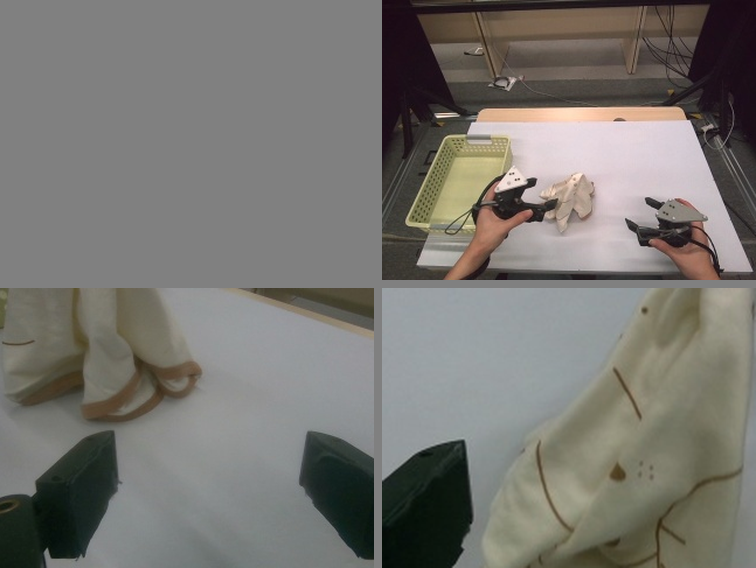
Query: If I'm looking through this camera, how far away is the cloth at (x=645, y=440) (mm)?
Result: 135
Query: I need to know: is the point at (x=687, y=350) over 200 mm from the camera? Write 1 for yes and 0 for no.
Result: 0
Query: How far back from the lens is the point at (x=597, y=359) (mm)?
Result: 332
